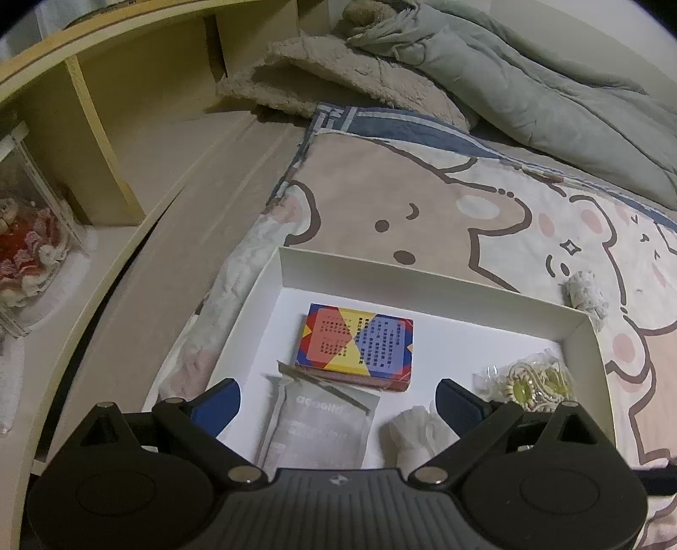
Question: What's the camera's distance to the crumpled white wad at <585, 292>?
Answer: Estimated at 28.6 centimeters.

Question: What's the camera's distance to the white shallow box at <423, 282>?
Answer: Estimated at 26.9 centimeters.

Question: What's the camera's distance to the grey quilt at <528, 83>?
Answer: Estimated at 48.1 centimeters.

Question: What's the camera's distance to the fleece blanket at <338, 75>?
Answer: Estimated at 44.3 centimeters.

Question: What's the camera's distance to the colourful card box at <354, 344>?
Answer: Estimated at 25.0 centimeters.

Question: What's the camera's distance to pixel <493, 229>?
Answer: Estimated at 37.9 centimeters.

